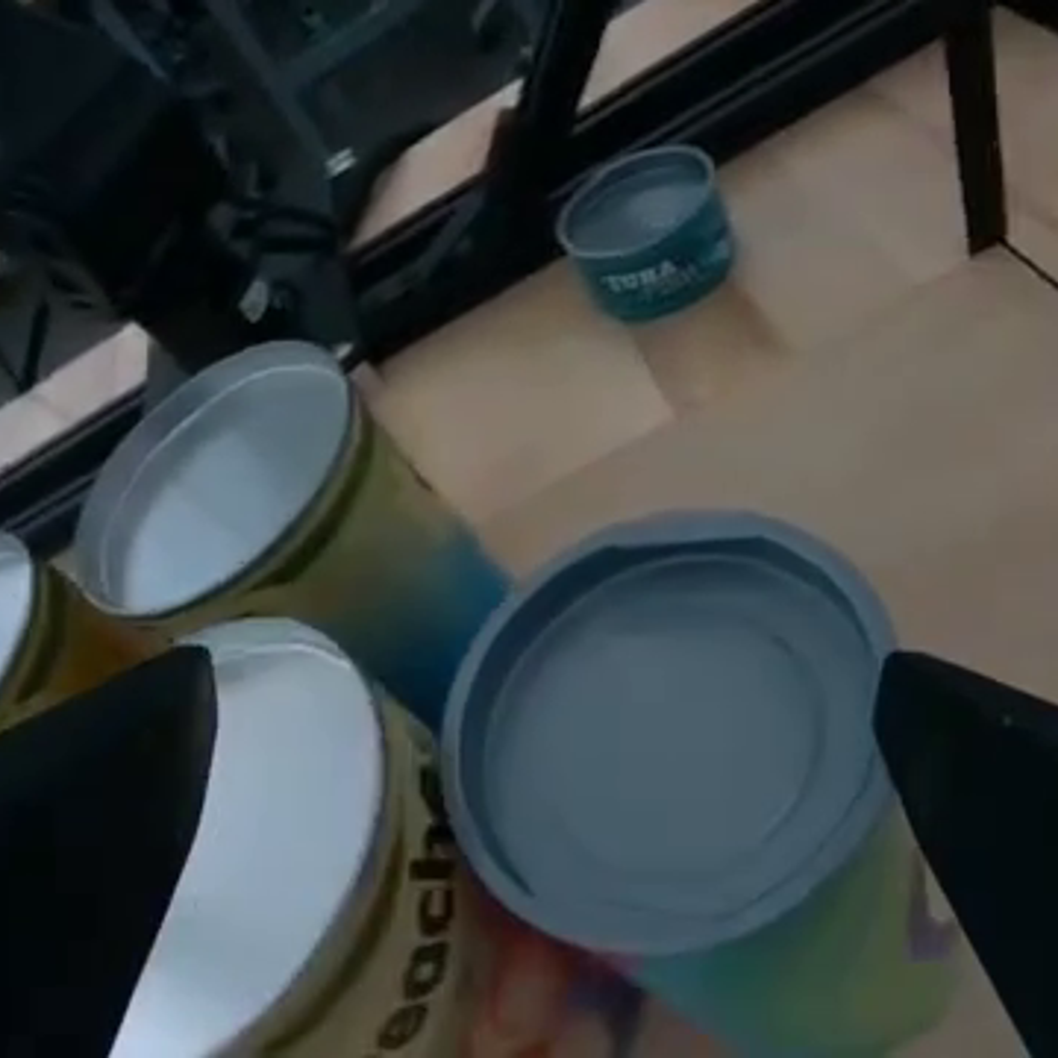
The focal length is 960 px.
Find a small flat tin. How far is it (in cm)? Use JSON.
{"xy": [653, 230], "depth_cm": 36.3}
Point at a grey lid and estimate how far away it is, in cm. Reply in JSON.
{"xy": [671, 706], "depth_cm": 13.0}
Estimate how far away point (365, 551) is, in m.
0.177
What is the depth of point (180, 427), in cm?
20.3
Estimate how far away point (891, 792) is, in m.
0.109
